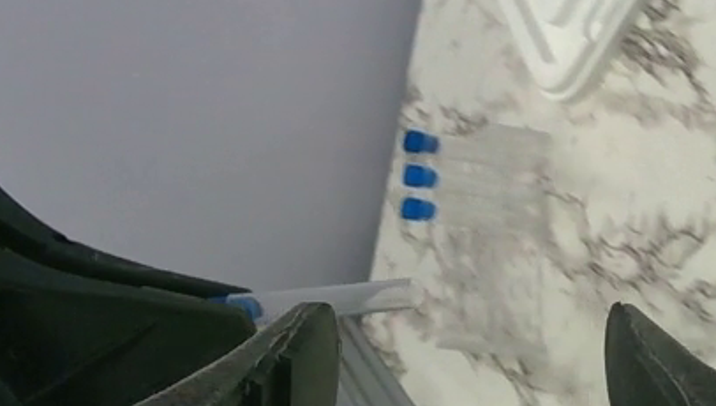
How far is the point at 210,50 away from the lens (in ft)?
2.218

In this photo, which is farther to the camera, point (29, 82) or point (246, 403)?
point (29, 82)

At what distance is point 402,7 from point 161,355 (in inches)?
19.12

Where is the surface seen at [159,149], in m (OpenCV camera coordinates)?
(-0.163, -0.045, 0.687)

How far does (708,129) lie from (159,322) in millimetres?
241

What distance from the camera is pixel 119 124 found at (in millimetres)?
674

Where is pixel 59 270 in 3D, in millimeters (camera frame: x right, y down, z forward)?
(-109, 26, 309)

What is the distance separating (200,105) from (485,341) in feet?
1.098

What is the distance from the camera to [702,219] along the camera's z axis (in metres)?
0.320

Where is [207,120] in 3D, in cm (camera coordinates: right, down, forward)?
(-12.5, -7.0, 69.2)

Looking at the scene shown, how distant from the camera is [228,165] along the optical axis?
2.320 feet

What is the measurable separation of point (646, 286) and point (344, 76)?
0.420 meters

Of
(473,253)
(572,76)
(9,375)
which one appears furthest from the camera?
(473,253)

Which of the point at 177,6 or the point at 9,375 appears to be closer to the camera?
the point at 9,375

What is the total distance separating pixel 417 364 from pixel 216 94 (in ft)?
0.941

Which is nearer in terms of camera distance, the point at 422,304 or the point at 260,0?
the point at 422,304

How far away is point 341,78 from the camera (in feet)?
2.336

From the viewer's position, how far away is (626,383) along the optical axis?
11.3 centimetres

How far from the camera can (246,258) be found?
2.412ft

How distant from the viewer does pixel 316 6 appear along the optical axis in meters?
0.687

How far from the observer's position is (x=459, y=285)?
542 mm

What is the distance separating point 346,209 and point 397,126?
0.306 ft

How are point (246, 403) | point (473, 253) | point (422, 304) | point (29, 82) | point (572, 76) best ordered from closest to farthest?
point (246, 403)
point (572, 76)
point (473, 253)
point (422, 304)
point (29, 82)
